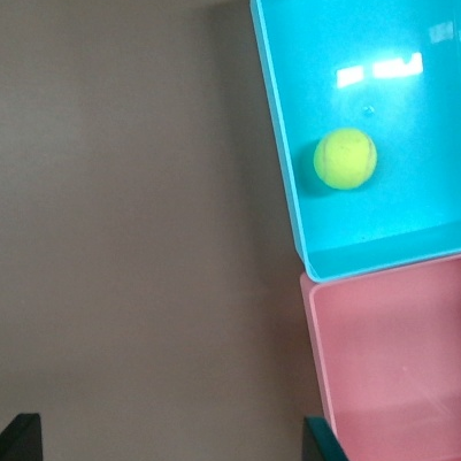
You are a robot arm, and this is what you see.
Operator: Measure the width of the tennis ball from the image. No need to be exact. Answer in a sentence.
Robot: The tennis ball is approximately 6 cm in width.
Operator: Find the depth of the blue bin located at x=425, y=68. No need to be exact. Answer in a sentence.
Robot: From the lens, the blue bin located at x=425, y=68 is about 51 cm away.
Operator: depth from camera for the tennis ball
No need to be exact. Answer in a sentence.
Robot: From where the picture was taken, the tennis ball is about 46 cm away.
